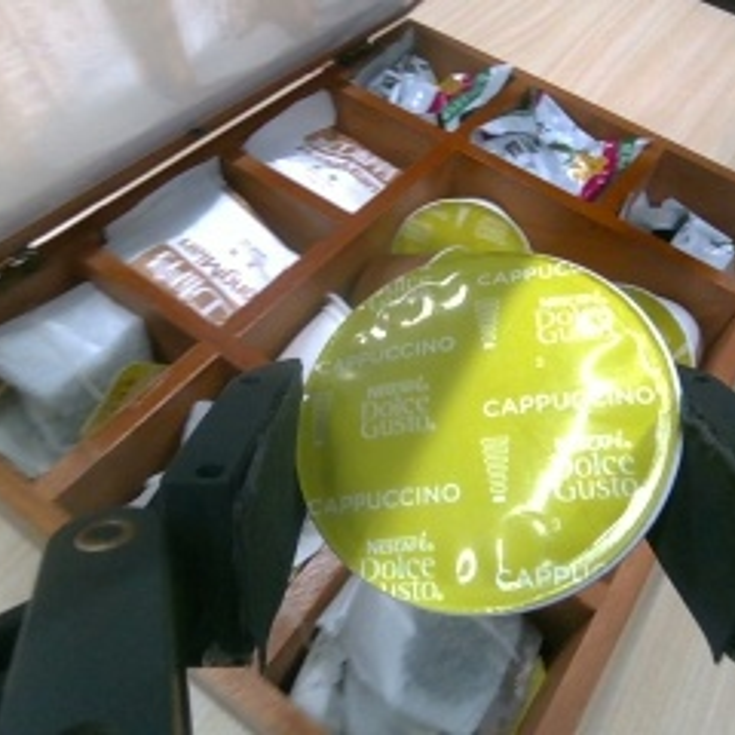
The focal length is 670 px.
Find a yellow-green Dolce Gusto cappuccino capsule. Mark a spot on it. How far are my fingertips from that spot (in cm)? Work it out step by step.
Where the fingertips would meet: pixel (461, 412), depth ~ 11.4 cm
Yellow-green Dolce Gusto cappuccino capsule: pixel (488, 460), depth ~ 7.9 cm
Forward = object depth - fingertip depth = 7.9 - 11.4 = -3.5 cm
Right of the fingertips ~ 0.0 cm
Down from the fingertips ~ 0.4 cm
Straight-line distance = sqrt(forward**2 + right**2 + down**2) = sqrt((-3.5)**2 + 0.0**2 + 0.4**2) = 3.5 cm
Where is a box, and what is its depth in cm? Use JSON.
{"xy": [44, 240], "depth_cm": 19.9}
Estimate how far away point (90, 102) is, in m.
0.164
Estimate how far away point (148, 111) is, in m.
0.190
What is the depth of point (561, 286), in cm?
8.7
